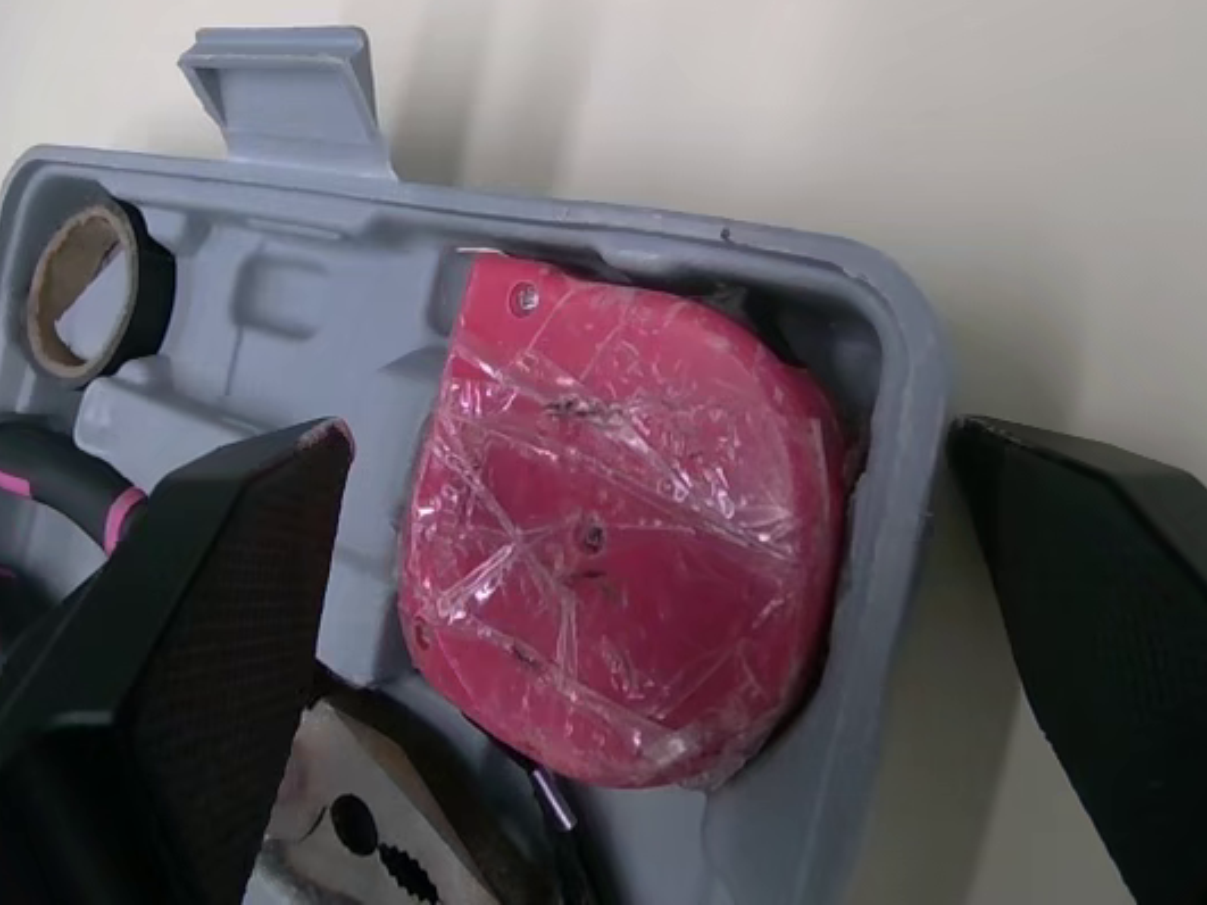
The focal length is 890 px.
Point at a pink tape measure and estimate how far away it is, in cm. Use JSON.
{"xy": [630, 521], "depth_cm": 10.4}
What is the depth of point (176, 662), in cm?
6.1
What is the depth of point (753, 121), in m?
0.120
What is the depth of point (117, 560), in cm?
6.5
